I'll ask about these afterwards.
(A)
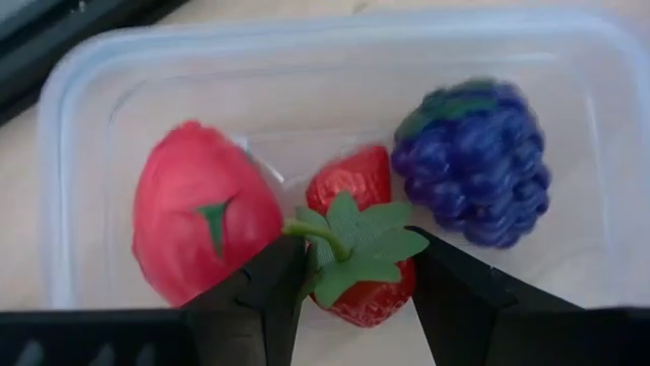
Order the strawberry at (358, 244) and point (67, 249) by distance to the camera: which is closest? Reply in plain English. Between the strawberry at (358, 244) and point (67, 249), the lens is nearest to the strawberry at (358, 244).
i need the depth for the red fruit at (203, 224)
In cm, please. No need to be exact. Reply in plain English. The estimated depth of the red fruit at (203, 224) from the camera is 9cm.
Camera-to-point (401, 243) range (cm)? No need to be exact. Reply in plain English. The estimated depth of point (401, 243) from the camera is 9cm.
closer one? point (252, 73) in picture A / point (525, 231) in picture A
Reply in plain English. Comparing how far point (252, 73) in picture A and point (525, 231) in picture A are from the camera, the nearer is point (525, 231) in picture A.
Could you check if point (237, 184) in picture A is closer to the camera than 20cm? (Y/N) Y.
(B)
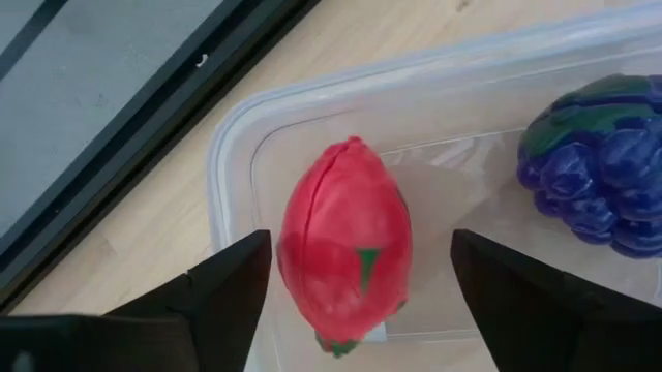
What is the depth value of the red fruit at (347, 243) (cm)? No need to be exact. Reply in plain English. In this image, the depth of the red fruit at (347, 243) is roughly 10cm.
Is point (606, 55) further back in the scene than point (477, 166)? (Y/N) N.
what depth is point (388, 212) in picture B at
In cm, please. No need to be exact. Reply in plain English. From the lens, point (388, 212) in picture B is about 10cm away.
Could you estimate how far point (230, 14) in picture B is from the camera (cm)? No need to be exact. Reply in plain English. Point (230, 14) in picture B lies at roughly 14cm from the camera.
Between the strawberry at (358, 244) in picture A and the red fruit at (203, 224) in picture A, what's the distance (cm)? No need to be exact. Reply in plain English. The strawberry at (358, 244) in picture A and the red fruit at (203, 224) in picture A sit about 4cm from each other.
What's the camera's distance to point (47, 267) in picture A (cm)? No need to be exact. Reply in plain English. The distance from the camera to point (47, 267) in picture A is 14cm.
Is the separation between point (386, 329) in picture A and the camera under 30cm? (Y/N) Y.
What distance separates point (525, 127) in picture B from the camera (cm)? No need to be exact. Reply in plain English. The distance from the camera to point (525, 127) in picture B comes out to 13cm.
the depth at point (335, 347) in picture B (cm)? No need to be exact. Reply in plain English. The distance from the camera to point (335, 347) in picture B is 11cm.
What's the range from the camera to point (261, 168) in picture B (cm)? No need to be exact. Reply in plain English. The depth of point (261, 168) in picture B is 16cm.
